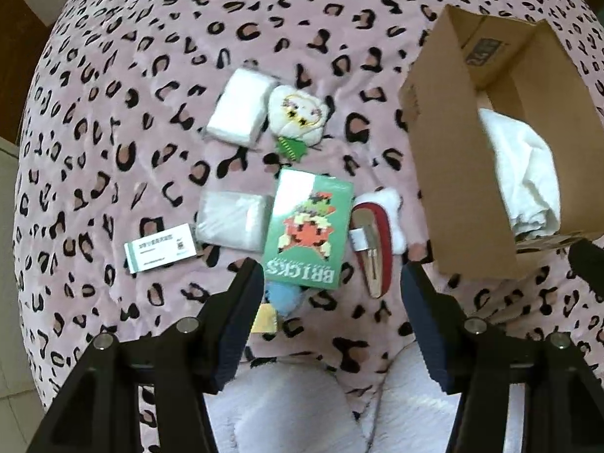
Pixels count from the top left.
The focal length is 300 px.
How much is the width of the white plush toy at (296, 115)? (Unit: cm)

The white plush toy at (296, 115) measures 6.8 cm across.

Please determine how far apart the brown cardboard box at (510, 66) and the white plush toy at (296, 115) are. (Unit: cm)

The brown cardboard box at (510, 66) and the white plush toy at (296, 115) are 26.6 cm apart.

What is the distance between the camera and the brown cardboard box? (Unit: cm)

From the viewpoint of this photo, the brown cardboard box is 30.2 cm away.

depth of the white plush toy at (296, 115)
(Unit: cm)

Looking through the camera, the white plush toy at (296, 115) is about 32.6 cm away.

